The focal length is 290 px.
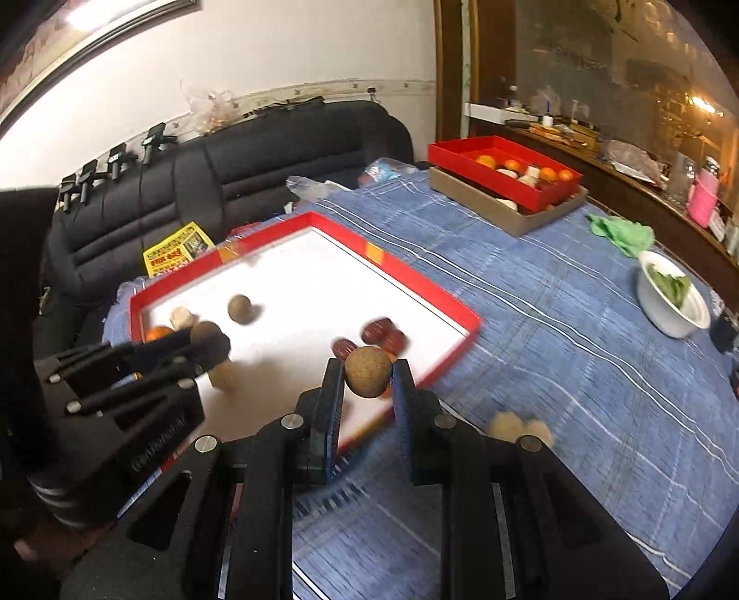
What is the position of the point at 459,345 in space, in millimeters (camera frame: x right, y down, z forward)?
(71, 34, 205)

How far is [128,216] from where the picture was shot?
809mm

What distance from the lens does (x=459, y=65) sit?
975 millimetres

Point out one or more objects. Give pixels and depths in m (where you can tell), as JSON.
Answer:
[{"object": "white bowl", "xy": [672, 300]}, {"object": "blue checked tablecloth", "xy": [554, 333], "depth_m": 0.234}]

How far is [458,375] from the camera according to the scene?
213 mm

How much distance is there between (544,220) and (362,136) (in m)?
1.005

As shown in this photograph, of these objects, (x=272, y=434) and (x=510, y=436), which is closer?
(x=272, y=434)

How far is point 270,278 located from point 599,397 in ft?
1.158

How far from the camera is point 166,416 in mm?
78

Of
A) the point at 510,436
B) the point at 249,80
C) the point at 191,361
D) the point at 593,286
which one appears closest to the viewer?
the point at 191,361

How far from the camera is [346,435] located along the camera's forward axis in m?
0.178

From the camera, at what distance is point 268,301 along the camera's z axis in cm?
27.5

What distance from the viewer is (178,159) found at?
859 millimetres

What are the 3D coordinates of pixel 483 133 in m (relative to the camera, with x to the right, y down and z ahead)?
(0.478, -0.683, 0.937)

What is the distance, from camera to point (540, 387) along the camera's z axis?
19.4 centimetres

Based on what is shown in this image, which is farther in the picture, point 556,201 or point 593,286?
point 556,201

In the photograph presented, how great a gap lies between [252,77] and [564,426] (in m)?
1.511

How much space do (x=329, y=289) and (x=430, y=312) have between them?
0.337 ft
